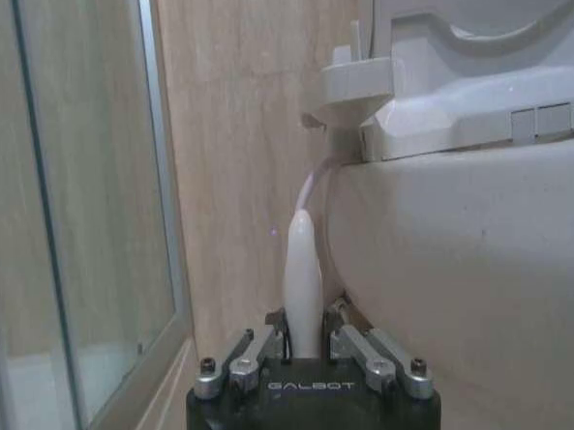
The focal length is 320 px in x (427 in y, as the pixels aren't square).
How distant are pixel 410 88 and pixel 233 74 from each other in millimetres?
406

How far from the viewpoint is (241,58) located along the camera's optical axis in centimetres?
69.7

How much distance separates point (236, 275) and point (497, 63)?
0.585 metres

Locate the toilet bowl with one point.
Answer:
[462,298]

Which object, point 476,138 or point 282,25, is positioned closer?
point 476,138

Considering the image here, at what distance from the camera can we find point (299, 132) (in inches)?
28.05

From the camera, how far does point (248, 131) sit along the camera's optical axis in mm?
713

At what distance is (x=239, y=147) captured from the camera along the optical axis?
2.349 feet

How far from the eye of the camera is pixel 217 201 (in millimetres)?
727

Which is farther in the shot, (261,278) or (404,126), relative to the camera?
(261,278)

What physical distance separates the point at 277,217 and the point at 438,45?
419 mm

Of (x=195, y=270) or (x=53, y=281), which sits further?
(x=195, y=270)

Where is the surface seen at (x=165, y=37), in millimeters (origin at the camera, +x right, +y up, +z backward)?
(-262, 286, -680)

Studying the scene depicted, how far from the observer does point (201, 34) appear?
27.18 inches

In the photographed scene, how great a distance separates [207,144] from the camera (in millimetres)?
714

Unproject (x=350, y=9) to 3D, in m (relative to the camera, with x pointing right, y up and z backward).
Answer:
(0.139, 0.337, -0.687)

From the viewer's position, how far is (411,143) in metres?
0.395

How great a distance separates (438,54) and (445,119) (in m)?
0.082
